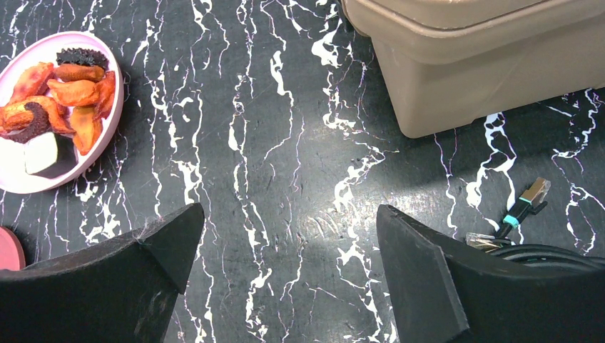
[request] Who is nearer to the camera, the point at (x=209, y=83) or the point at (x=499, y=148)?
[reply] point at (x=499, y=148)
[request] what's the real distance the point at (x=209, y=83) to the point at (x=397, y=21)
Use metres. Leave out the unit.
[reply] 0.270
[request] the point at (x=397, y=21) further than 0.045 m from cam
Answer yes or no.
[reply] yes
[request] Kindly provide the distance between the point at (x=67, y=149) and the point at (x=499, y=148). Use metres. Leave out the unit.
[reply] 0.432
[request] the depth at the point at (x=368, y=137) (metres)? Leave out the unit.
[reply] 0.282
